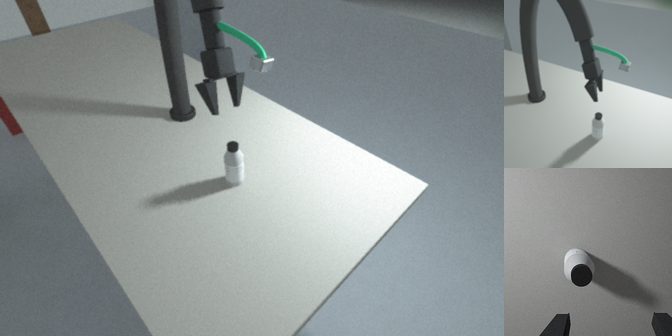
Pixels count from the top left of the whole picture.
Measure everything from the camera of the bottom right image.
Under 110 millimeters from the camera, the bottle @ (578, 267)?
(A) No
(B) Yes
(A)
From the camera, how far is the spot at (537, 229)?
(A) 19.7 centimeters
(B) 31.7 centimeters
(B)
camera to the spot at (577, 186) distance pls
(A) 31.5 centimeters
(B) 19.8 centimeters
(A)
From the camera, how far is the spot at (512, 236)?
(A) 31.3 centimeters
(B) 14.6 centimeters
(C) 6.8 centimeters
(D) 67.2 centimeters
(A)
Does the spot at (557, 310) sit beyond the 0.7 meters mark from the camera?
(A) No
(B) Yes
(A)
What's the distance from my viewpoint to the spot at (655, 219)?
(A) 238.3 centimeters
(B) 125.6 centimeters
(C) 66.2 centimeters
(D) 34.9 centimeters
(D)
